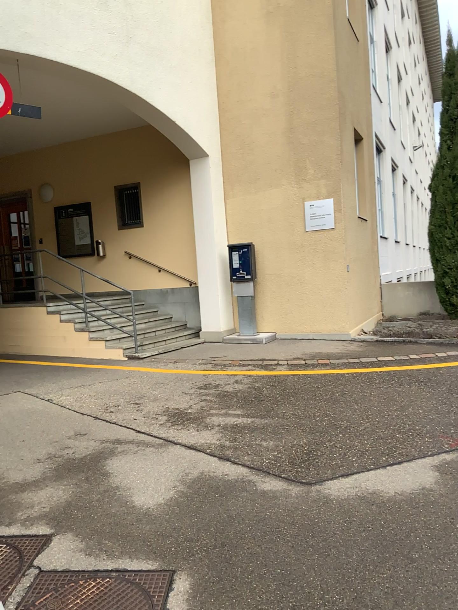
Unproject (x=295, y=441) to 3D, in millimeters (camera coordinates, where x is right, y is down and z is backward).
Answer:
(550, 1158, -4117)

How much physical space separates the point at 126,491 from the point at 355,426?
6.60 ft

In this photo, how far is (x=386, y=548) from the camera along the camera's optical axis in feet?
8.54

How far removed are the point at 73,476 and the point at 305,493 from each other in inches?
64.9

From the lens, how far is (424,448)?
3836 millimetres

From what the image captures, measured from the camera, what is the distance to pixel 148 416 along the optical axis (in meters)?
4.84

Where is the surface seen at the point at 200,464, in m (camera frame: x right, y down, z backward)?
(-0.20, 1.23, -3.75)

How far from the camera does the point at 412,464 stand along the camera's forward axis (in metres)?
3.60

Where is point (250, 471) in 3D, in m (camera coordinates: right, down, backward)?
(0.16, 1.24, -3.61)

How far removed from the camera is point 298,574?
243cm

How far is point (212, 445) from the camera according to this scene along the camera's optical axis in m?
4.10

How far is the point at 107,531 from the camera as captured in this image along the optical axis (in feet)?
9.47

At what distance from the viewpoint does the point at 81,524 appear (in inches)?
117

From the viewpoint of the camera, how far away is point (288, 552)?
2598 mm
